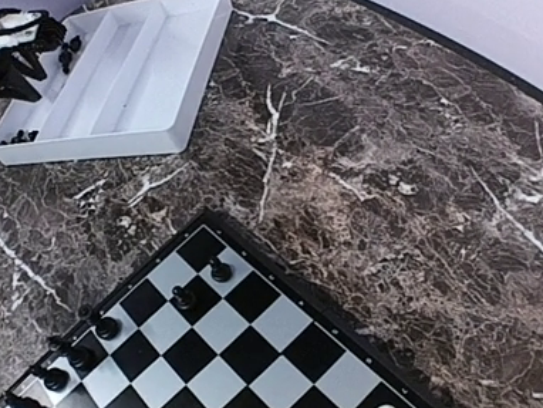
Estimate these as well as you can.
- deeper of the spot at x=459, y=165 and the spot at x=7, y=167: spot at x=7, y=167
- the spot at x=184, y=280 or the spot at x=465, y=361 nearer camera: spot at x=465, y=361
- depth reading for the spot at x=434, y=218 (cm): 37.5
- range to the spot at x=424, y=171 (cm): 40.3
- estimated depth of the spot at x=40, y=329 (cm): 39.6
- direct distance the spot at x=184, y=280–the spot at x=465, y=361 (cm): 21.9
